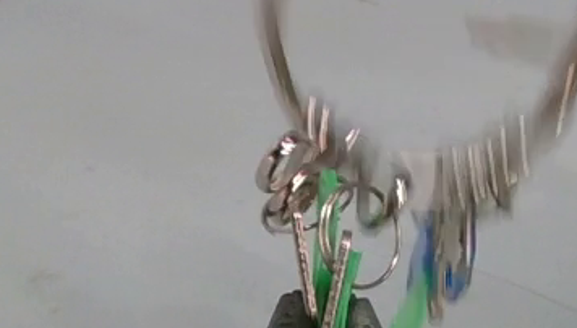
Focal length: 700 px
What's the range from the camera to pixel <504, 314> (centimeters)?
~34.8 cm

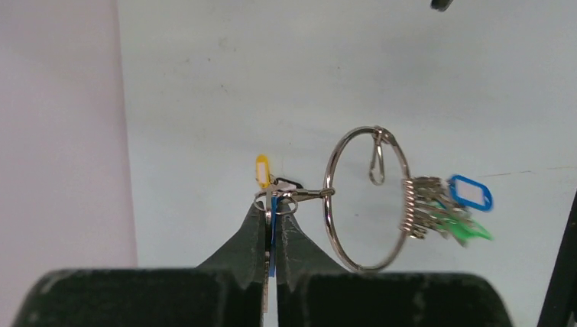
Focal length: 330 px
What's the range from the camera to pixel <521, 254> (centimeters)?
~32.5 cm

